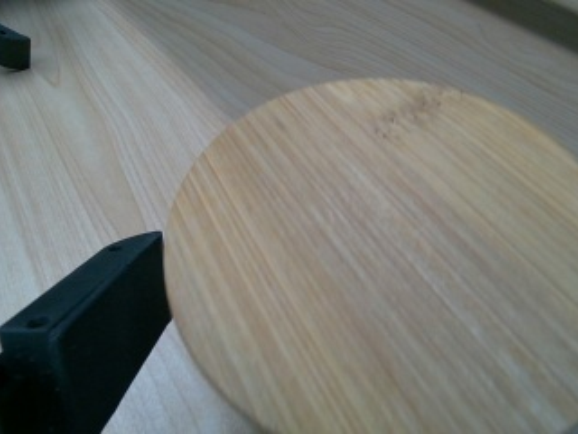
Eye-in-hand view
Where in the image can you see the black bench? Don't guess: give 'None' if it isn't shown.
None

